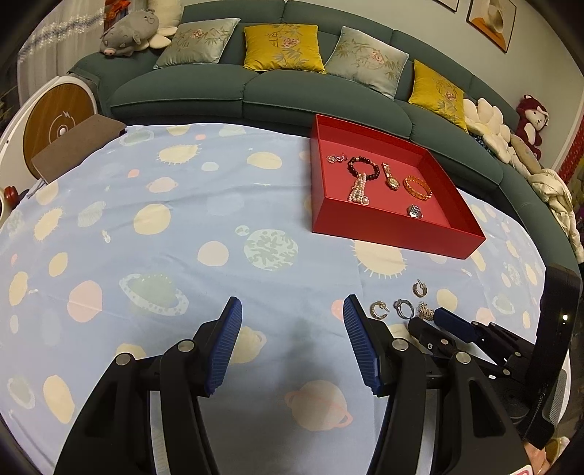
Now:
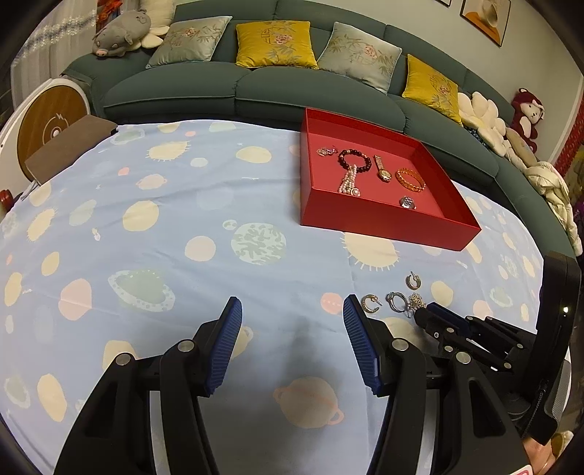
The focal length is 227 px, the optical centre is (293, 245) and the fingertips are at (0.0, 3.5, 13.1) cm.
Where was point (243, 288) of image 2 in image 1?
[254, 294]
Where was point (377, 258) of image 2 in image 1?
[386, 266]
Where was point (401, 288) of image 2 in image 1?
[408, 296]
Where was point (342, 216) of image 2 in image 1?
[353, 224]
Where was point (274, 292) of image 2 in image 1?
[285, 299]
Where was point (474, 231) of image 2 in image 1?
[479, 240]
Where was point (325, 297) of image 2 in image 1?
[335, 305]
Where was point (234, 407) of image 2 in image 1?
[240, 410]
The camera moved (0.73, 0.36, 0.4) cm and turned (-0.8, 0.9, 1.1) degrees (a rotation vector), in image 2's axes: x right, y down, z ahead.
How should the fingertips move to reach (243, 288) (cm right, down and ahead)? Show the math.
In image 1: (254, 294)
Lens distortion: small
With the camera's turn undone = (254, 294) rotated by (0.8, -0.9, -1.1) degrees = (251, 292)
Disparity in x = 251 − 243 = 8 px, too small to triangulate
Depth by eye ≈ 18.0 cm
Right of the camera ≈ -4.1 cm
Down from the camera ≈ 3.5 cm
Offset = (right, down, depth) − fingertips = (-4.1, 3.5, 18.0) − (0.0, 3.5, 13.1) = (-4.1, 0.0, 4.9) cm
Between the fingers? no
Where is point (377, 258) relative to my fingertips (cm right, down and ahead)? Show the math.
In image 1: (386, 266)
Lens distortion: small
With the camera's turn undone = (386, 266) rotated by (0.8, -0.9, -1.1) degrees = (382, 261)
Disparity in x = 382 − 377 = 5 px, too small to triangulate
Depth by eye ≈ 22.5 cm
Right of the camera ≈ 8.8 cm
Down from the camera ≈ 1.3 cm
Offset = (right, down, depth) − fingertips = (8.8, 1.3, 22.5) − (0.0, 3.5, 13.1) = (8.8, -2.2, 9.4) cm
Between the fingers? no
